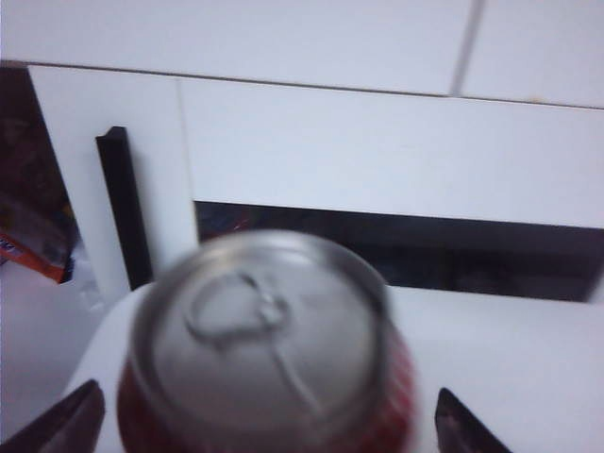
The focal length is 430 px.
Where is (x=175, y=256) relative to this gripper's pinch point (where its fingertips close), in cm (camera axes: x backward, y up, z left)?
(-18.1, 1.7, 7.6)

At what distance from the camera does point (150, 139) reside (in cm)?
22.9

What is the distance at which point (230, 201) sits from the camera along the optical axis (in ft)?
0.827

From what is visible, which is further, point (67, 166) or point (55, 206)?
point (55, 206)

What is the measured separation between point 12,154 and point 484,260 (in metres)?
0.737

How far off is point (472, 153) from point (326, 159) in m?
0.081

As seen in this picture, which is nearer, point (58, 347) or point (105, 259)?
point (105, 259)

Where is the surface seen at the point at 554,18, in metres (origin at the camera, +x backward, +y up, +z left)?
(-0.198, 0.096, -0.114)

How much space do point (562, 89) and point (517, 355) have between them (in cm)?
14.3

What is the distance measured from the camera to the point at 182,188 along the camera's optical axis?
0.810ft

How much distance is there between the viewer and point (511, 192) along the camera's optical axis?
252 mm

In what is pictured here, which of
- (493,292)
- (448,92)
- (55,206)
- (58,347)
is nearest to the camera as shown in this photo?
(448,92)

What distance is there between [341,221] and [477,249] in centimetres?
9.7

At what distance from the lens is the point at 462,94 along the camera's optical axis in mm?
218

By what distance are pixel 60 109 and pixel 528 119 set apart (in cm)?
24.1

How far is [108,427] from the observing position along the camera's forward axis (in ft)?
0.623

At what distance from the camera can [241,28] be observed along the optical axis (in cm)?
19.8

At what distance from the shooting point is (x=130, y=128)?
225 mm

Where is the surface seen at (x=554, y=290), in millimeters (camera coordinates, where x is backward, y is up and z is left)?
(-286, -43, -164)

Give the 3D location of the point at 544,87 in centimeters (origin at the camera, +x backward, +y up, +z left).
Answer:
(-21.7, 6.9, -11.9)

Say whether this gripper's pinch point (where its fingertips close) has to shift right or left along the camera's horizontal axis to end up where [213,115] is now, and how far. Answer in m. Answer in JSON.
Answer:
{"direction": "left", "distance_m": 0.039}

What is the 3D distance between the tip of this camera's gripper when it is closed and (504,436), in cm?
15.8

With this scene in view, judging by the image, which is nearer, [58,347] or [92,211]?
[92,211]

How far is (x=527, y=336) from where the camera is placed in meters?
0.251

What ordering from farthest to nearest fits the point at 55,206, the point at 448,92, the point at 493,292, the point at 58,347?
the point at 55,206 → the point at 58,347 → the point at 493,292 → the point at 448,92

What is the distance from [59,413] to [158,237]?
0.193 m

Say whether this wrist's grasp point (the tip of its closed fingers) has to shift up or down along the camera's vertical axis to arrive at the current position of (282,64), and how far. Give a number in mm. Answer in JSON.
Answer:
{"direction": "up", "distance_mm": 115}
